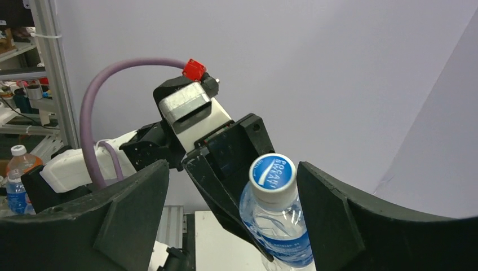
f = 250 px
Give your best guess for how wide the blue label located at (273, 169) is. Use millimetres.
approx. 24 mm

Tell me how far it is between the bottle located at (269, 205) and the blue label located at (273, 169). Use millimetres.
approx. 24 mm

